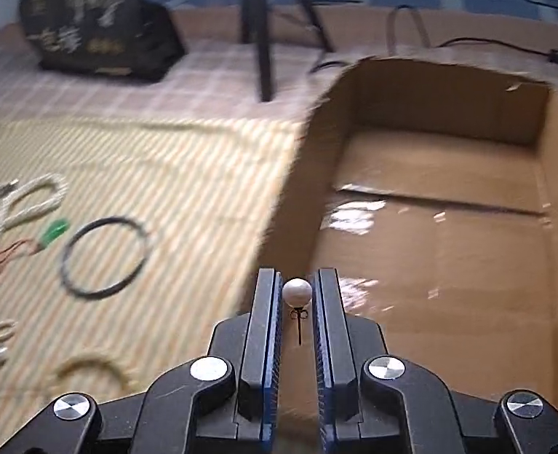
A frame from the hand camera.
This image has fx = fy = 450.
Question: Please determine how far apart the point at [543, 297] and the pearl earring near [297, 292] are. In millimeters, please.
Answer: It comes to 190 millimetres.

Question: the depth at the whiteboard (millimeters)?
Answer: The camera can't see the whiteboard from here.

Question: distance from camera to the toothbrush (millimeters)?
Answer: I don't see the toothbrush anywhere in the frame.

